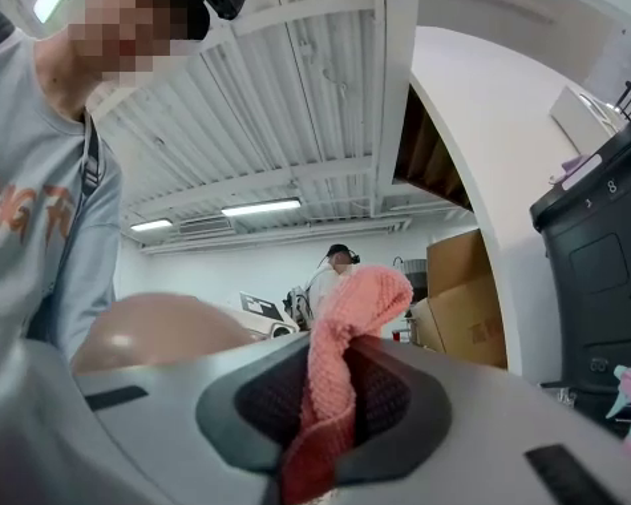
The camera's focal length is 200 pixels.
how far between the cloth at <344, 346> and the spot at pixel <199, 279>
Use meters.
4.8m.
Which one's further back, the spot at pixel <182, 129> or the spot at pixel <393, 299>?
The spot at pixel <182, 129>.
distance from the spot at pixel <461, 164> to the spot at pixel <270, 227> in meters?
3.8m.
Work out how far the cloth at <344, 346> is from the camera's viewpoint. Use meters.
0.1m.
Which one is closer up, the spot at pixel <199, 279> or the spot at pixel <334, 189>?
The spot at pixel <334, 189>.
Next, the distance between the spot at pixel <334, 189> and the spot at pixel <182, 129>. Use meters.
2.2m.
Of the spot at pixel <461, 164> and the spot at pixel <331, 190>, which sits deeper in the scene?
The spot at pixel <331, 190>.
